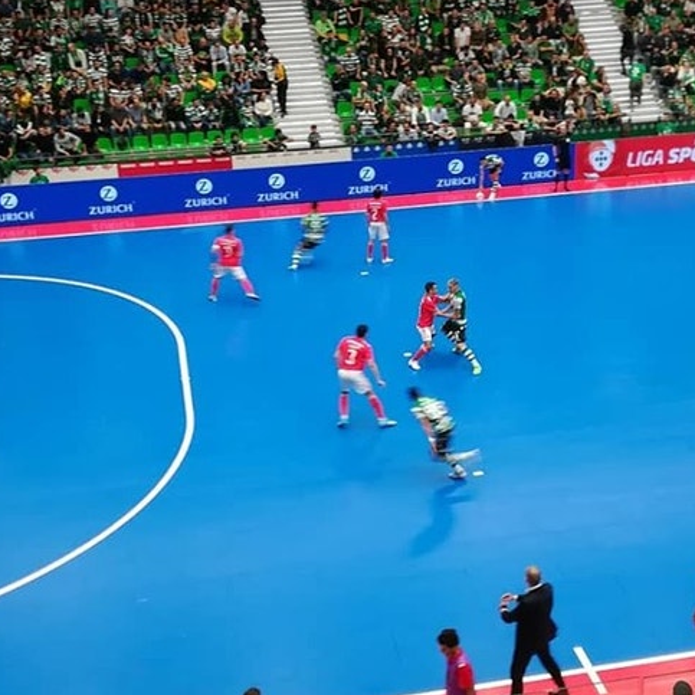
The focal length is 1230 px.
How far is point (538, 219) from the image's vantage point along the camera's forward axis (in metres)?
30.8

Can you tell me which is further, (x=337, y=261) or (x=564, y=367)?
(x=337, y=261)

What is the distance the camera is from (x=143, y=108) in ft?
115

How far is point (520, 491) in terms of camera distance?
1744 cm

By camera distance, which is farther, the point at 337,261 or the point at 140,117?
the point at 140,117

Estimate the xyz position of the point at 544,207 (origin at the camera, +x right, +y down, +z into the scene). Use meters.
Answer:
(5.13, -3.64, 31.84)

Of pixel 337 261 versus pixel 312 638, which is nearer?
pixel 312 638

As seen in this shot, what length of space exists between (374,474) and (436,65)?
22.8 metres

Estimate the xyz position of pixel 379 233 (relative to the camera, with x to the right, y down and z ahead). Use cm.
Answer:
(71, -251, 2726)

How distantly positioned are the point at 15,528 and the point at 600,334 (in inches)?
446

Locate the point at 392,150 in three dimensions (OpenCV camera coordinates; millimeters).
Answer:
(1232, -5391, 33794)

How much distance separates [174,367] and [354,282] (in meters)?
5.60

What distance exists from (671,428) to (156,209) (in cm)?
1715

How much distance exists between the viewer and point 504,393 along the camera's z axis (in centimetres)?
2061

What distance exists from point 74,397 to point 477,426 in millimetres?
6927

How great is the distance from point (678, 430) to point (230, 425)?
280 inches

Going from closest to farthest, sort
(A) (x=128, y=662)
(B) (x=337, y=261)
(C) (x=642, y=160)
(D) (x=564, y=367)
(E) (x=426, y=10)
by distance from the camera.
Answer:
1. (A) (x=128, y=662)
2. (D) (x=564, y=367)
3. (B) (x=337, y=261)
4. (C) (x=642, y=160)
5. (E) (x=426, y=10)

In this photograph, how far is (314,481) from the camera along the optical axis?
1807 cm

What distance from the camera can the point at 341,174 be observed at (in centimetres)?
3275

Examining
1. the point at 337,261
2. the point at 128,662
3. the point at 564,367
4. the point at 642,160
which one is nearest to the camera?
the point at 128,662

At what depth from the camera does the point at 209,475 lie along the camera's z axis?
1831 centimetres

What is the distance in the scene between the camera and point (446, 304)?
70.1 feet

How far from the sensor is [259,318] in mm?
24527
